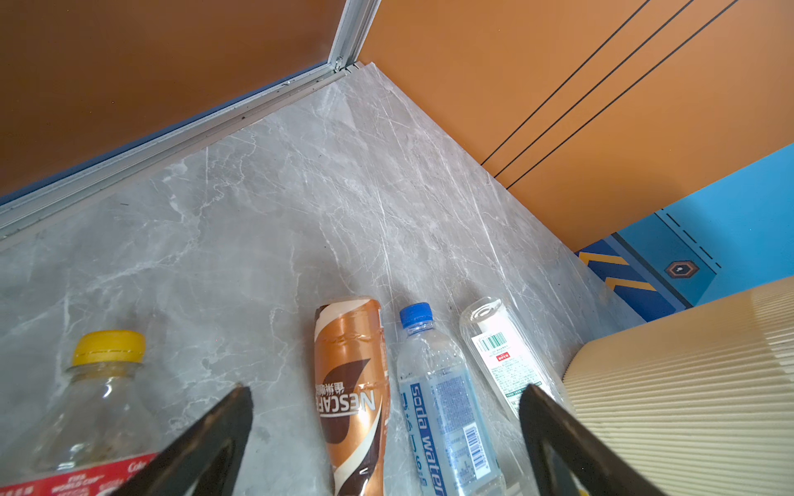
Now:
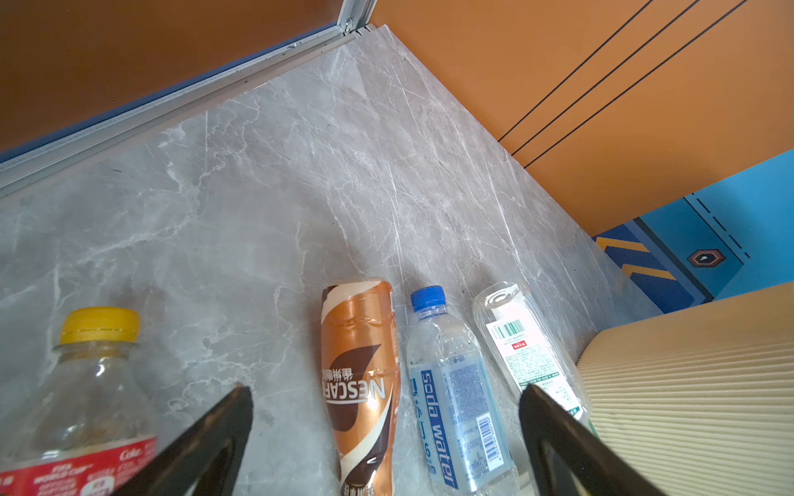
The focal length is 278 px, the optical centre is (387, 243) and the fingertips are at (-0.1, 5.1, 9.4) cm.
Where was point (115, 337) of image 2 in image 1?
[123, 358]
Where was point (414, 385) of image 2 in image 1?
[404, 398]
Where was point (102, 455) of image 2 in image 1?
[112, 467]
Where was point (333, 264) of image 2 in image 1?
[325, 285]
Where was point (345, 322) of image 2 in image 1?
[337, 339]
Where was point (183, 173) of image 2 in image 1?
[185, 205]
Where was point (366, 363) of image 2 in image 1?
[356, 376]
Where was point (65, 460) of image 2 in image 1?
[79, 471]
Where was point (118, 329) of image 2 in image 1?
[127, 350]
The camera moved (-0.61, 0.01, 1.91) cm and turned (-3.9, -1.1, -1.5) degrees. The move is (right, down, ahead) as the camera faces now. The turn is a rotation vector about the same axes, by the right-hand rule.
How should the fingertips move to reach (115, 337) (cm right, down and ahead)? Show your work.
Match in image 1: (123, 358)
Lens distortion: small
With the camera's turn undone = (123, 358) rotated by (3.9, 1.1, 1.5) degrees = (137, 328)
Disparity in x = 137 - 115 = 22 px
Pixels from centre = 137 - 387 = -250 px
Depth = (focal length × move right - pixels from centre × move ahead) / disparity = (278 × (-0.61) - (-250) × 1.91) / 22 = (-169.58 - (-477.5)) / 22 = 307.92 / 22 = 14.0 cm
Right of the camera ≈ -13.7 cm
Down from the camera ≈ 4.5 cm
Offset = (right, down, depth) - fingertips = (-13.7, 4.5, 14.0) - (-0.1, 5.1, 9.4) = (-13.6, -0.6, 4.6) cm
Between the fingers? no
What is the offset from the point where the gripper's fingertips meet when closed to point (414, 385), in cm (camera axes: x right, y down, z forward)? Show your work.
Match in image 1: (404, 398)
Lens distortion: small
With the camera's turn undone = (404, 398) rotated by (3.9, 1.1, 1.5) degrees = (405, 375)
Disparity in y = 375 - 385 = -10 px
Pixels from centre = 375 - 243 = 132 px
Depth = (focal length × move down - pixels from centre × move ahead) / disparity = (278 × 0.01 - 132 × 1.91) / (-10) = (2.78 - 252.12) / (-10) = -249.34 / (-10) = 24.9 cm
Right of the camera ≈ 2.5 cm
Down from the camera ≈ 11.9 cm
Offset = (right, down, depth) - fingertips = (2.5, 11.9, 24.9) - (-0.1, 5.1, 9.4) = (2.6, 6.8, 15.5) cm
Between the fingers? no
